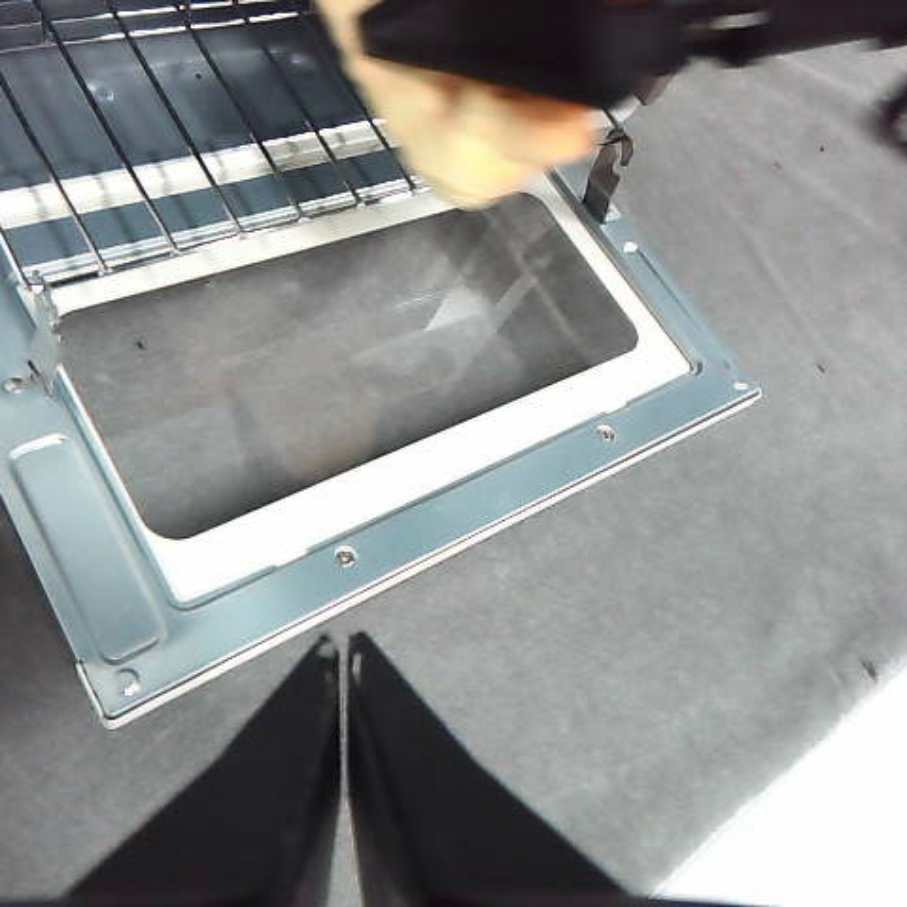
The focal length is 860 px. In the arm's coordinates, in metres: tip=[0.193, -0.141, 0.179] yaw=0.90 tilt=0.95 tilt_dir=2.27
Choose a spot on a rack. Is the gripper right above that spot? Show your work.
Rack: pixel (121, 112)
Going straight down, the gripper lands at: (209, 813)
Error right in the picture ≈ -0.062 m
Error up in the picture ≈ 0.256 m
Picture right, in the arm's axes = (cos(yaw), sin(yaw)) = (cos(0.90), sin(0.90)) = (0.622, 0.783)
Picture up, in the arm's axes = (-sin(yaw), cos(yaw)) = (-0.783, 0.622)
Move = error right × picture right + error up × picture up = -0.062 × (0.622, 0.783) + 0.256 × (-0.783, 0.622) = (-0.239, 0.111) m
New position = tip + move = (0.193, -0.141) + (-0.239, 0.111) = (-0.046, -0.030) m
Distance to move = √((-0.239)² + 0.111²) = 0.264 m
Lined up (within 0.02 m)? 0.264 ≥ 0.02, so no
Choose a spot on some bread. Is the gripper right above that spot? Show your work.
Bread: pixel (482, 131)
Going straight down, the gripper lands at: (209, 813)
Error right in the picture ≈ 0.045 m
Error up in the picture ≈ 0.158 m
Picture right, in the arm's axes = (cos(yaw), sin(yaw)) = (cos(0.90), sin(0.90)) = (0.622, 0.783)
Picture up, in the arm's axes = (-sin(yaw), cos(yaw)) = (-0.783, 0.622)
Move = error right × picture right + error up × picture up = 0.045 × (0.622, 0.783) + 0.158 × (-0.783, 0.622) = (-0.096, 0.134) m
New position = tip + move = (0.193, -0.141) + (-0.096, 0.134) = (0.097, -0.007) m
Distance to move = √((-0.096)² + 0.134²) = 0.165 m
Lined up (within 0.02 m)? 0.165 ≥ 0.02, so no
